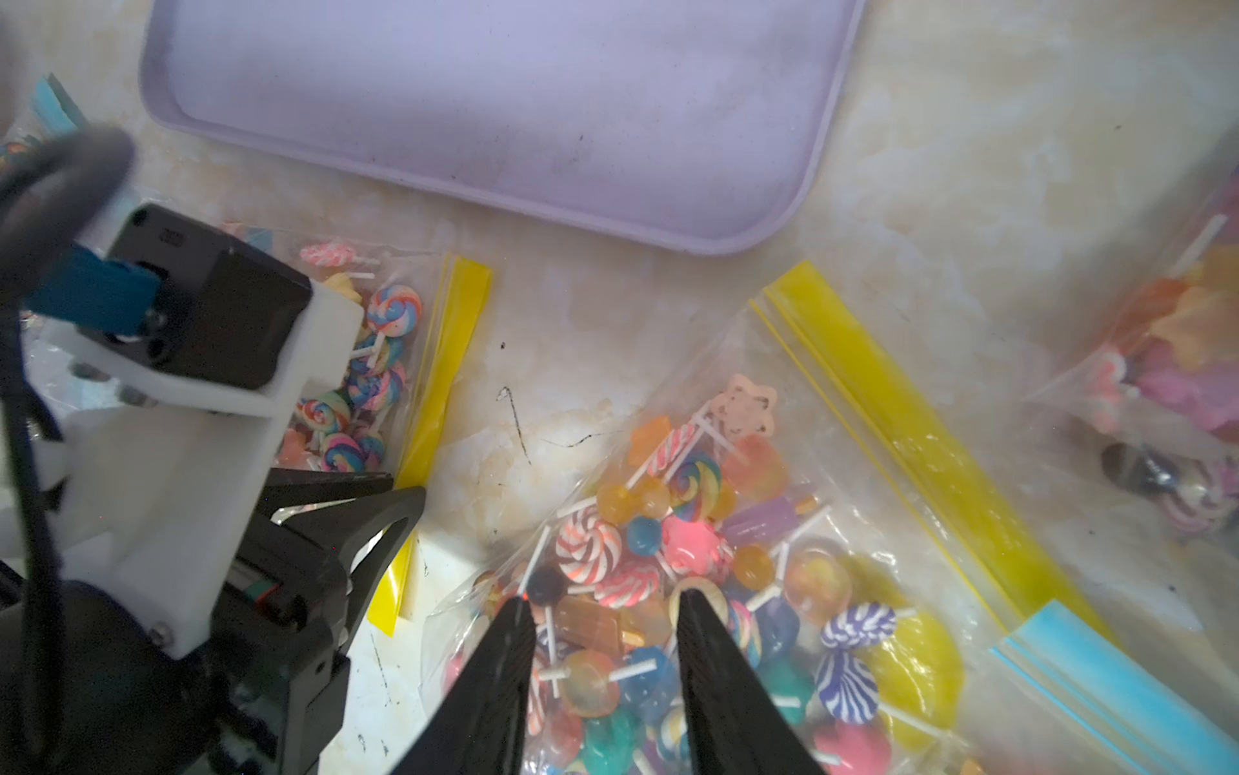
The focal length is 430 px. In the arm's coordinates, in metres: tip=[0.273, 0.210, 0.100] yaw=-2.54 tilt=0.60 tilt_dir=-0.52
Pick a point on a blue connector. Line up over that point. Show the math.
Blue connector: pixel (93, 294)
Going straight down, the gripper lands at: (665, 529)
Offset right in the picture ≈ -0.100 m
Offset up in the picture ≈ 0.065 m
Picture right, in the arm's axes = (cos(yaw), sin(yaw)) = (cos(-2.54), sin(-2.54)) = (-0.824, -0.566)
Picture up, in the arm's axes = (-sin(yaw), cos(yaw)) = (0.566, -0.824)
Move = offset right × picture right + offset up × picture up = -0.100 × (-0.824, -0.566) + 0.065 × (0.566, -0.824) = (0.119, 0.003) m
Goal = tip + move = (0.273, 0.210) + (0.119, 0.003) = (0.392, 0.213) m
Length of the move = √(0.119² + 0.003²) = 0.119 m
Already lined up (within 0.02 m)? 0.119 ≥ 0.02, so no
